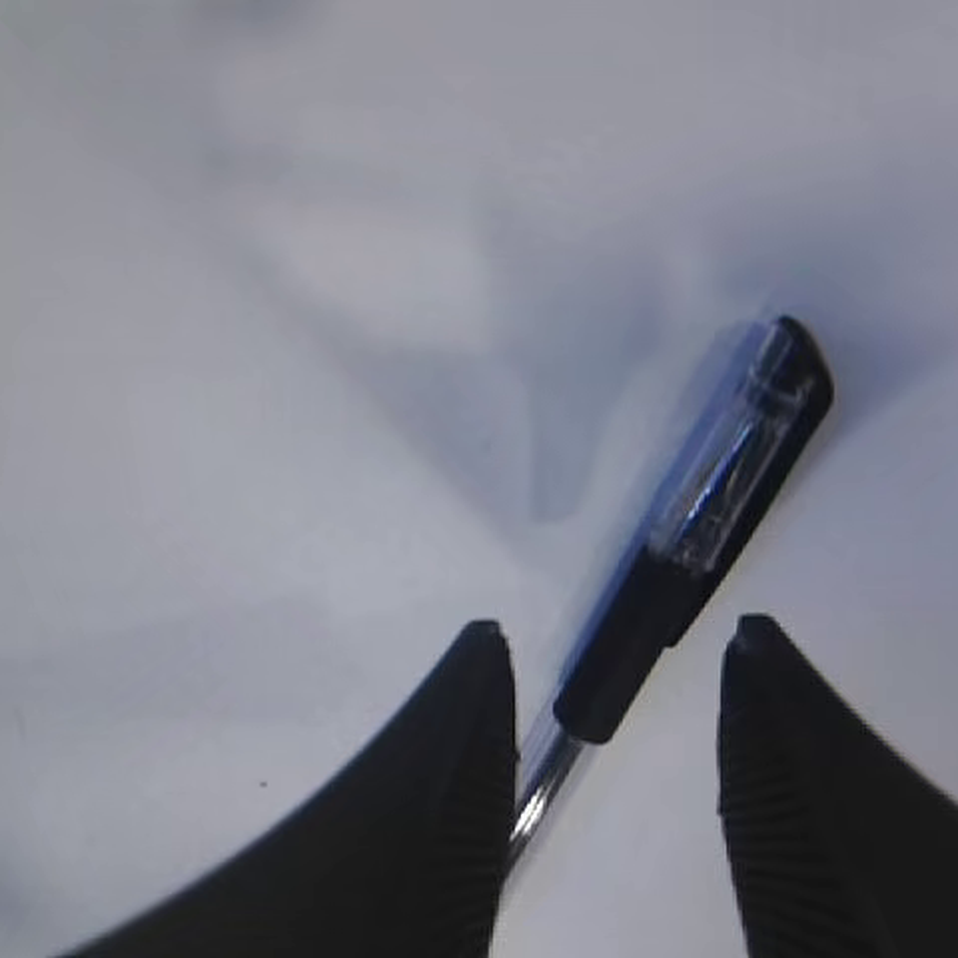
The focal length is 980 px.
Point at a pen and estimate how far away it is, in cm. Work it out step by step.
Location: (719, 489)
Edge pixels: (616, 573), (691, 619)
Size in the image = √((691 − 616)² + (619 − 573)²) = 88 px
True size ≈ 1.3 cm
Distance = focal length × true size / size in the image = 980 × 1.3 / 88 = 14.5 cm
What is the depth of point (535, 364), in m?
0.137
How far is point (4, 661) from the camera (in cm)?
14.9
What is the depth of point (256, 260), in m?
0.132
